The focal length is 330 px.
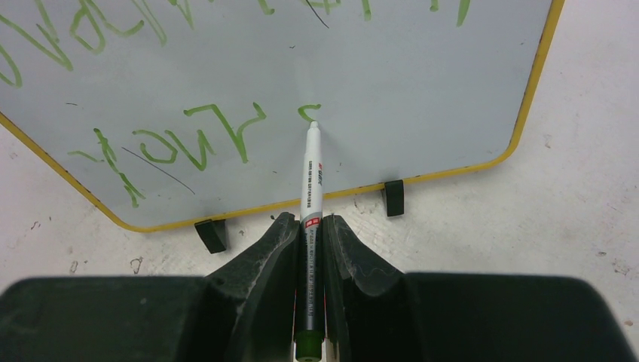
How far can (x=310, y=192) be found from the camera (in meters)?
0.151

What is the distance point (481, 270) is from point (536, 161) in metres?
0.096

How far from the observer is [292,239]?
0.107 meters

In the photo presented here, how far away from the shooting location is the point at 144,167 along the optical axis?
21.2 centimetres

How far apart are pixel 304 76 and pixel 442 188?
0.482 ft

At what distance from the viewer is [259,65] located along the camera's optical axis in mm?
166

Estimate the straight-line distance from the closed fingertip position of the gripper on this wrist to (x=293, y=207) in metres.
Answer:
0.116

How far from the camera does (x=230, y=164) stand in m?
0.215

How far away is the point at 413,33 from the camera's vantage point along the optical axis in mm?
159

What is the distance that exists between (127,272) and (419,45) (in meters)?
0.278

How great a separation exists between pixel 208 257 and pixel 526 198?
9.92 inches

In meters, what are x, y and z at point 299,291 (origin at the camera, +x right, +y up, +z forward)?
(-0.006, -0.037, 0.108)

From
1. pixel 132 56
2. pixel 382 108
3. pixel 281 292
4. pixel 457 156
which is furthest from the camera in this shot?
pixel 457 156

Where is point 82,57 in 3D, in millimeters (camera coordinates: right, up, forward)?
(-114, 60, 157)

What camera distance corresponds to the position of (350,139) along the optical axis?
20.6 cm

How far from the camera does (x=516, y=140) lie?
21.5 centimetres

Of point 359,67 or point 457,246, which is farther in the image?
point 457,246

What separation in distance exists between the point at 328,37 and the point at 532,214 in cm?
19.8

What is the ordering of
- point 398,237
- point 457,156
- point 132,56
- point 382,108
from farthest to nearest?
1. point 398,237
2. point 457,156
3. point 382,108
4. point 132,56

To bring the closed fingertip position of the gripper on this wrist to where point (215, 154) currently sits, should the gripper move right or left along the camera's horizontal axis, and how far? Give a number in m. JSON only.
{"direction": "left", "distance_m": 0.061}

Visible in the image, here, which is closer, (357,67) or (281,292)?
(281,292)

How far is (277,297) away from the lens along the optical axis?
0.217ft

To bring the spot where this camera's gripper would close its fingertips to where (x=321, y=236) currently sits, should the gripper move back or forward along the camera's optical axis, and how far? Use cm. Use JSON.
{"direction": "back", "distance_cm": 2.1}

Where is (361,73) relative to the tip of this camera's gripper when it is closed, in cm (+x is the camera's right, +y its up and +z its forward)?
(2.6, 7.5, 2.3)

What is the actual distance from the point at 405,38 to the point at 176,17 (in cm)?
10.8

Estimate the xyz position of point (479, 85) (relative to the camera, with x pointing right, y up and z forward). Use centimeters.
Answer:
(9.1, 5.3, 18.2)
